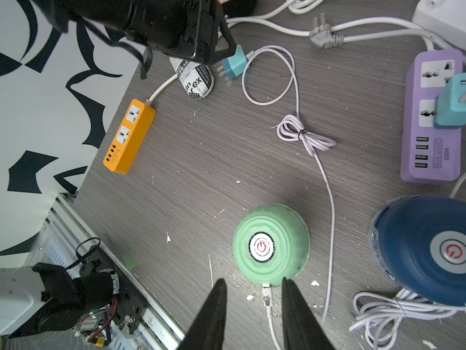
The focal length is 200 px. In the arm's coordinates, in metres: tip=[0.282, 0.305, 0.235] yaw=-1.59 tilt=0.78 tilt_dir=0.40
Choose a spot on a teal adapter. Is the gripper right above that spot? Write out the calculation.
Teal adapter: pixel (455, 113)
Where the gripper would land: (301, 256)
Offset right in the picture ~ 0.159 m
Offset up in the picture ~ 0.135 m
Picture right, in the arm's axes = (cos(yaw), sin(yaw)) = (cos(-1.59), sin(-1.59)) = (-0.019, -1.000)
Picture up, in the arm's axes = (-sin(yaw), cos(yaw)) = (1.000, -0.019)
Move = offset right * picture right + offset up * picture up = 0.159 * (-0.019, -1.000) + 0.135 * (1.000, -0.019) = (0.132, -0.162) m
Target = tip + move = (0.282, 0.305) + (0.132, -0.162) = (0.414, 0.143) m
Length of the move = sqrt(0.132**2 + (-0.162)**2) = 0.209 m
Lined up (within 0.02 m)? 0.209 >= 0.02, so no
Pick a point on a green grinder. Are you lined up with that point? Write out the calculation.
Green grinder: pixel (271, 241)
Where the gripper would land: (301, 256)
Offset right in the picture ~ -0.028 m
Offset up in the picture ~ 0.013 m
Picture right, in the arm's axes = (cos(yaw), sin(yaw)) = (cos(-1.59), sin(-1.59)) = (-0.019, -1.000)
Picture up, in the arm's axes = (-sin(yaw), cos(yaw)) = (1.000, -0.019)
Move = offset right * picture right + offset up * picture up = -0.028 * (-0.019, -1.000) + 0.013 * (1.000, -0.019) = (0.014, 0.028) m
Target = tip + move = (0.282, 0.305) + (0.014, 0.028) = (0.296, 0.333) m
Length of the move = sqrt(0.014**2 + 0.028**2) = 0.031 m
Lined up (within 0.02 m)? 0.031 >= 0.02, so no
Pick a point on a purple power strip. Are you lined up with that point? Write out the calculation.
Purple power strip: pixel (430, 145)
Where the gripper would land: (301, 256)
Offset right in the picture ~ 0.150 m
Offset up in the picture ~ 0.120 m
Picture right, in the arm's axes = (cos(yaw), sin(yaw)) = (cos(-1.59), sin(-1.59)) = (-0.019, -1.000)
Picture up, in the arm's axes = (-sin(yaw), cos(yaw)) = (1.000, -0.019)
Move = offset right * picture right + offset up * picture up = 0.150 * (-0.019, -1.000) + 0.120 * (1.000, -0.019) = (0.117, -0.152) m
Target = tip + move = (0.282, 0.305) + (0.117, -0.152) = (0.399, 0.153) m
Length of the move = sqrt(0.117**2 + (-0.152)**2) = 0.192 m
Lined up (within 0.02 m)? 0.192 >= 0.02, so no
